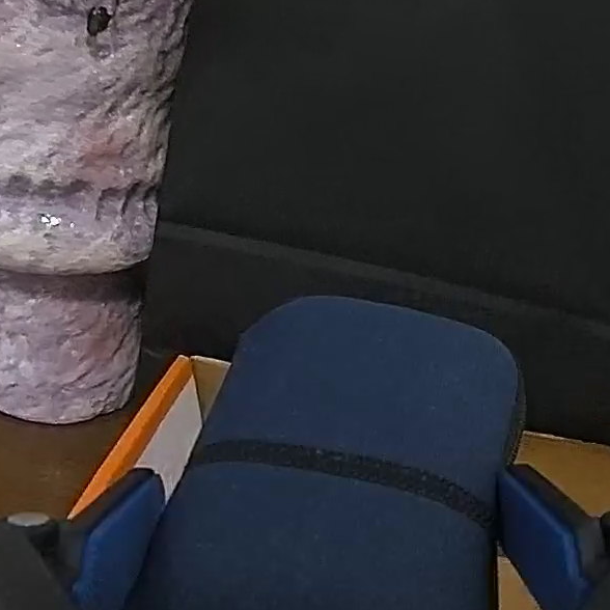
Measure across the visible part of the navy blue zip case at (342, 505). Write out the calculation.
True size: about 6.1 cm
Opposite edges: (175, 488), (496, 522)
Apparent size = sqrt((496 - 175)^2 + (522 - 488)^2) = 323 px
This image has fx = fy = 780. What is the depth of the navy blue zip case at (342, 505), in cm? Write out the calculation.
Distance = focal length * true size / apparent size = 780 * 6.1 / 323 = 14.7 cm
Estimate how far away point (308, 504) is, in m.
0.136
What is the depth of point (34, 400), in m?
0.387
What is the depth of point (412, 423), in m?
0.155
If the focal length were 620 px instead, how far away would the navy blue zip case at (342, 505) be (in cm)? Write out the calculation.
Distance = focal length * true size / apparent size = 620 * 6.1 / 323 = 11.7 cm
